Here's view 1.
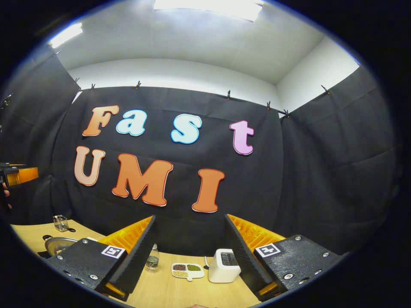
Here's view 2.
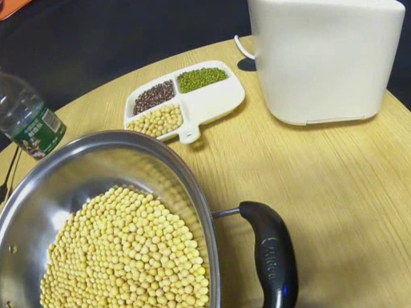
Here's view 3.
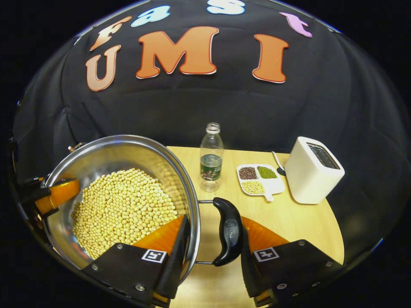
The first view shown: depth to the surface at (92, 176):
25.7 inches.
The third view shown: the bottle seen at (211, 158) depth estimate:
13.7 inches.
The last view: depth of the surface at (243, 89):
21.1 inches.
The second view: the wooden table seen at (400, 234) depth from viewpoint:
6.5 inches.
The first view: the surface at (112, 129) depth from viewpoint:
29.7 inches.
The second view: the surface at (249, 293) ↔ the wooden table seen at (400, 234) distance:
5.5 inches.
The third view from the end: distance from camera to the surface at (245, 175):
31.2 inches.
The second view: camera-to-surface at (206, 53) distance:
19.5 inches.
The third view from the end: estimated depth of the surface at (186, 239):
25.4 inches.
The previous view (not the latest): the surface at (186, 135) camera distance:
11.9 inches.
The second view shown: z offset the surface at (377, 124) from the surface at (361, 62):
2.3 inches.
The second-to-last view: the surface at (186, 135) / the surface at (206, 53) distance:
11.0 inches.
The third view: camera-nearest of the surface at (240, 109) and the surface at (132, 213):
The surface at (132, 213).
